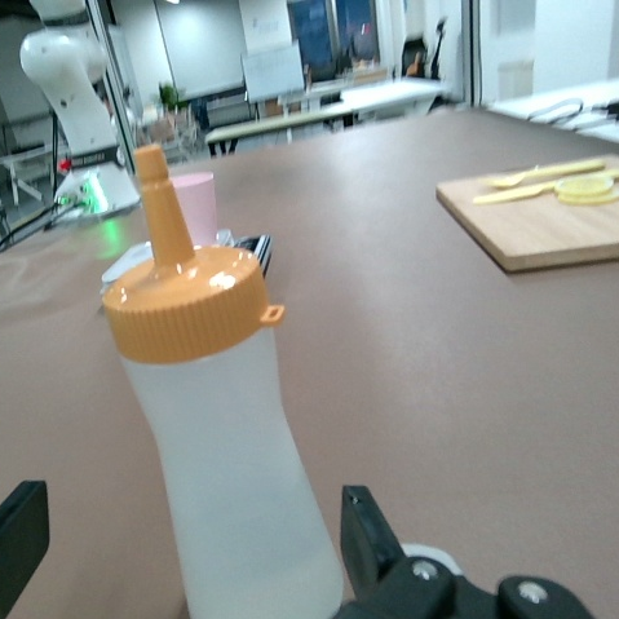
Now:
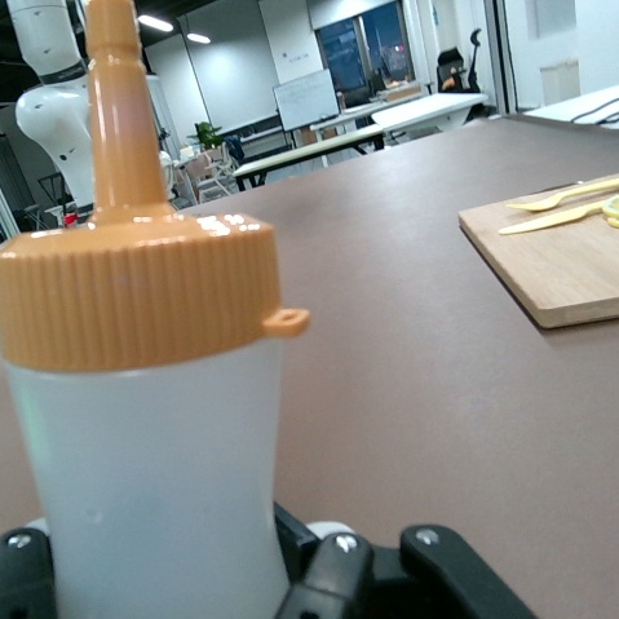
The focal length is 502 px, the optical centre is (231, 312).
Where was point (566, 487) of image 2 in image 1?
[526, 363]
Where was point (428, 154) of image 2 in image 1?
[400, 136]
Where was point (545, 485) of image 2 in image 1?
[512, 362]
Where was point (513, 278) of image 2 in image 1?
[485, 235]
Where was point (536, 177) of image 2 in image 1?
[499, 162]
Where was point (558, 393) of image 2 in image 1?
[520, 311]
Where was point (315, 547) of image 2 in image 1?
on the gripper
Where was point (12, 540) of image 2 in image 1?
on the gripper
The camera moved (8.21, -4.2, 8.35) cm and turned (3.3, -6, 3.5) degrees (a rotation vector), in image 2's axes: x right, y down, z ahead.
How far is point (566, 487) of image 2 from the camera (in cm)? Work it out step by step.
In image 1: (526, 363)
Lens distortion: small
With the camera's turn undone = (526, 363) rotated by (-3.3, 6, -3.5) degrees = (608, 376)
Shift in y = 376 - 487 = -111 px
Pixels from centre = 376 - 312 = 64 px
Depth = (focal length · move down - pixels from centre · move ahead) / shift = (502 · (-4.2) - 64 · 8.35) / (-111) = (-2108.4 - 534.4) / (-111) = -2642.8 / (-111) = 23.8 cm
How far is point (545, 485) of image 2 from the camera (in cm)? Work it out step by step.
In image 1: (512, 362)
Lens distortion: small
With the camera's turn undone = (512, 362) rotated by (-3.3, 6, -3.5) degrees = (592, 376)
Shift in y = 376 - 485 = -109 px
Pixels from centre = 376 - 312 = 64 px
Depth = (focal length · move down - pixels from centre · move ahead) / shift = (502 · (-4.2) - 64 · 8.35) / (-109) = (-2108.4 - 534.4) / (-109) = -2642.8 / (-109) = 24.2 cm
